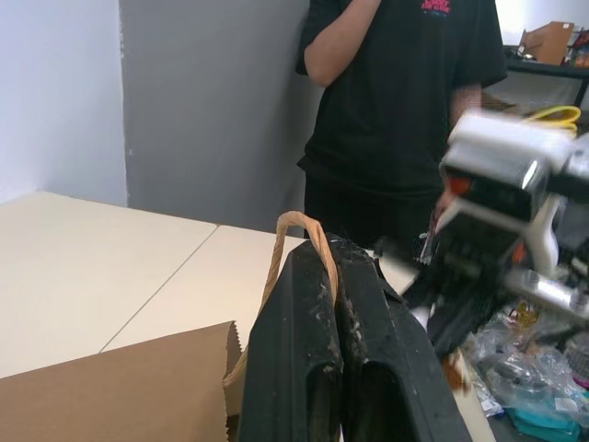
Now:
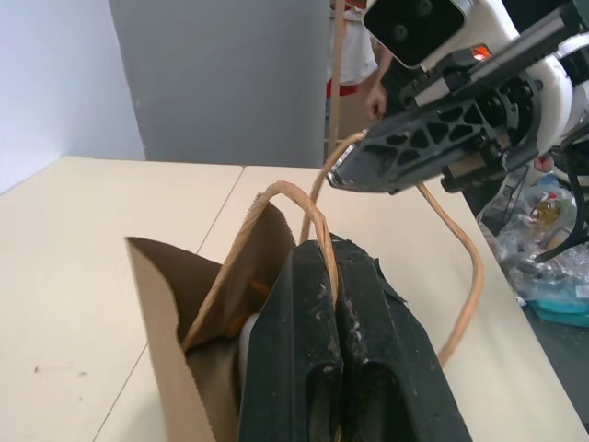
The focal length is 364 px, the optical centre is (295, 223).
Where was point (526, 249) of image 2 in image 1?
[505, 350]
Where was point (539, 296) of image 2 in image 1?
[517, 404]
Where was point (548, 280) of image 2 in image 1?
[526, 387]
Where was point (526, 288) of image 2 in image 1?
[504, 394]
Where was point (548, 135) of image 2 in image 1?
moved
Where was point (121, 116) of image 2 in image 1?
[110, 162]
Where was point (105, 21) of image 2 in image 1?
[114, 75]
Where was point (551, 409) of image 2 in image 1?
out of view
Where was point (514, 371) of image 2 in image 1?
out of view
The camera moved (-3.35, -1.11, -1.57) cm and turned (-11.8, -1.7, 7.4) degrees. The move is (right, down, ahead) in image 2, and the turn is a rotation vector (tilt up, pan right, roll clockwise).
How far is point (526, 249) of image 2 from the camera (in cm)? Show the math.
Same point in image 1: (505, 350)
Lens distortion: small
With the camera's turn undone = (505, 350) rotated by (11.8, 1.7, -7.4) degrees = (520, 245)
Disparity in x = 520 - 526 = -6 px, too small to triangulate
Depth by eye: about 130.2 cm
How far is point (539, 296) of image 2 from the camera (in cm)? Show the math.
Same point in image 1: (517, 404)
Lens distortion: small
With the camera's turn undone = (517, 404) rotated by (11.8, 1.7, -7.4) degrees = (532, 292)
Disparity in x = 532 - 539 = -7 px, too small to triangulate
Depth by eye: about 115.9 cm
